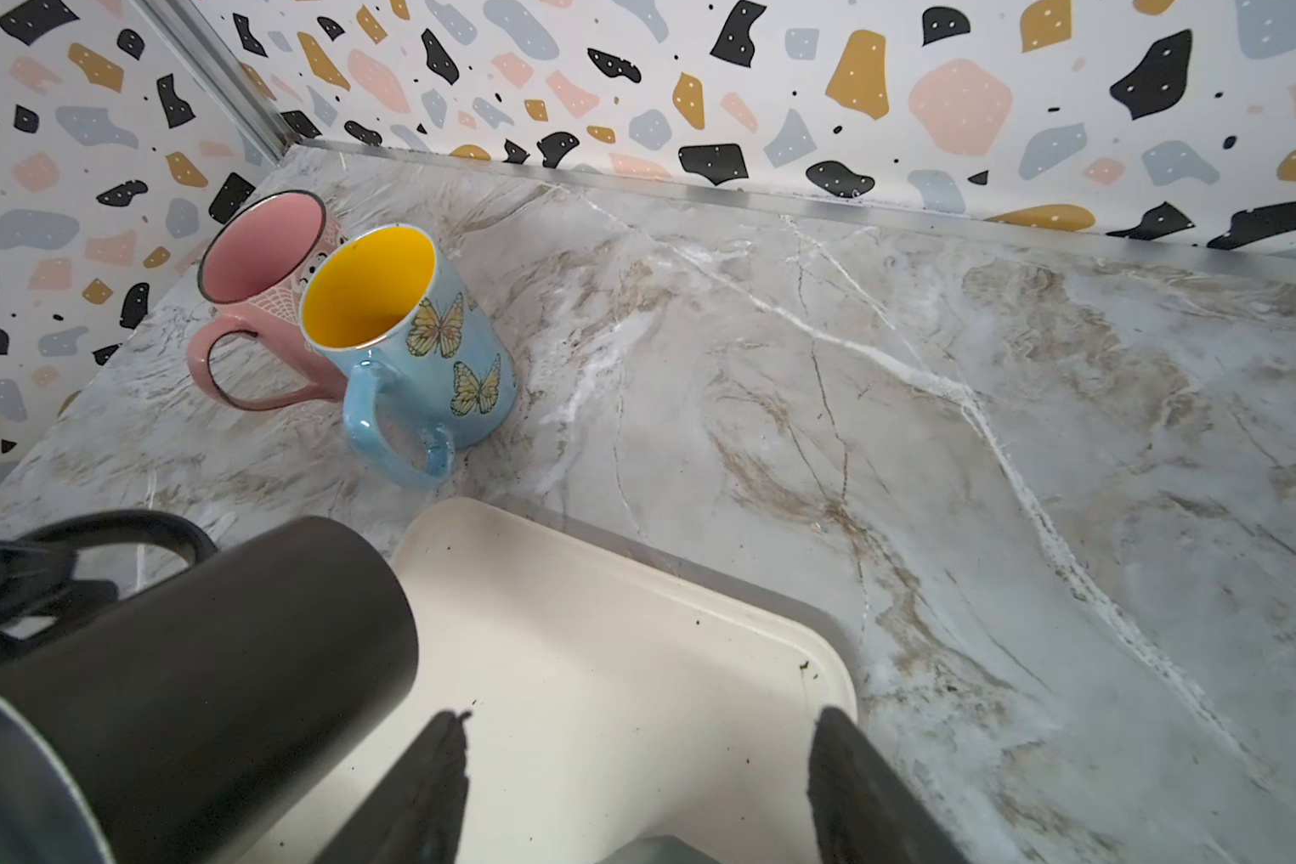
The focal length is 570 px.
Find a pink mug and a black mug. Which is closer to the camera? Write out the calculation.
Pink mug: at (279, 239), depth ≈ 38.4 cm
Black mug: at (120, 755), depth ≈ 13.5 cm
Comparison: 13.5 < 38.4
Closer: black mug
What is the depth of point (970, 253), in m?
0.374
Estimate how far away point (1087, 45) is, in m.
0.307
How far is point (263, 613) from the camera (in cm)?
17.3
